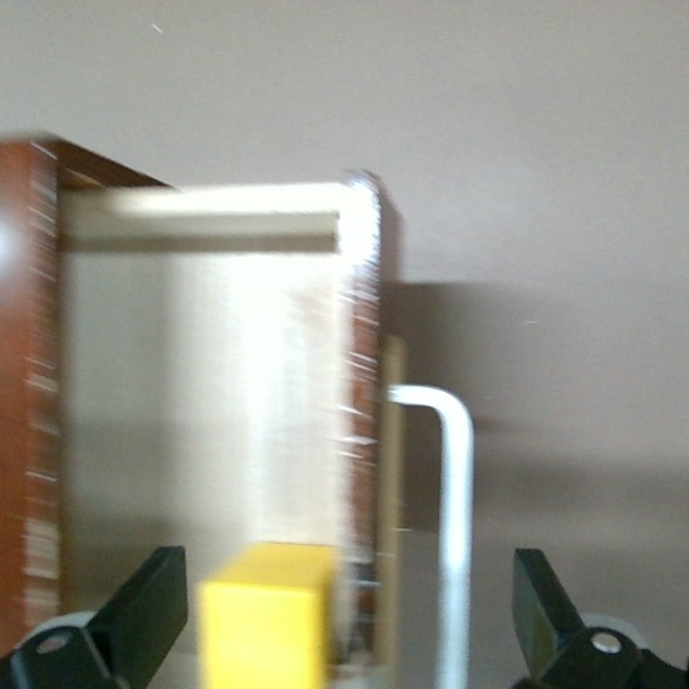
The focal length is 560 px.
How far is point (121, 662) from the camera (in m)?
0.116
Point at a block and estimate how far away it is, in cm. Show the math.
Location: (266, 632)
Endpoints: (198, 615), (330, 615)
Size in the image = 330 - 198 = 132 px
Actual size ≈ 5.7 cm
Distance = focal length * actual size / size in the image = 560 * 5.7 / 132 = 24.2 cm
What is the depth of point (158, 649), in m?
0.133
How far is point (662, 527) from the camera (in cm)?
35.1
